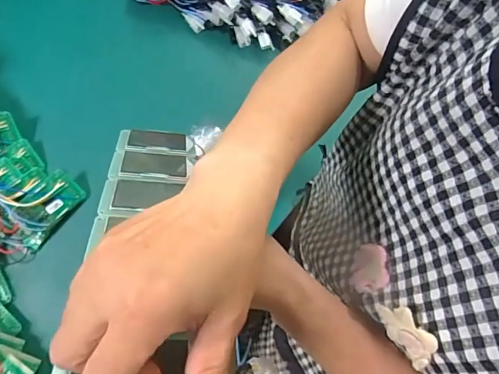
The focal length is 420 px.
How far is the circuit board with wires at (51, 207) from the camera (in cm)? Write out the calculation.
Edges: (69, 176), (6, 244)
True span ≈ 11.6 cm
Span in the image = √((69 - 6)² + (244 - 176)²) = 93 px
Depth = focal length × true span / span in the image = 420 × 11.6 / 93 = 52.4 cm
